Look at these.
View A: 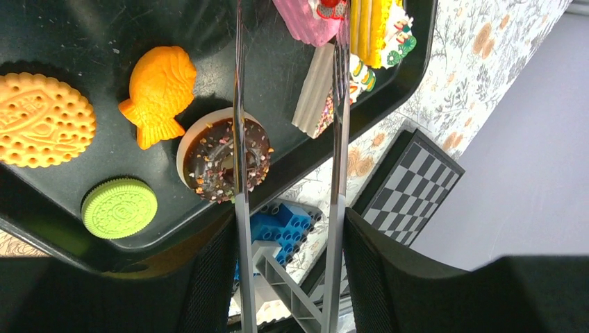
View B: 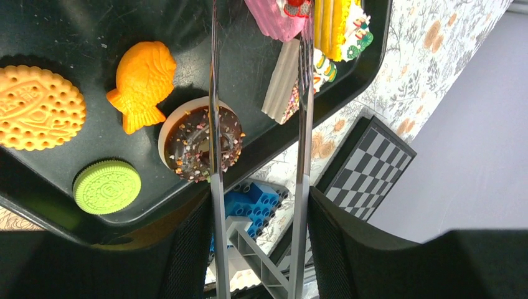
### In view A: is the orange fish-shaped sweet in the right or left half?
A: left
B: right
A

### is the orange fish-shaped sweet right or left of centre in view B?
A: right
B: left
B

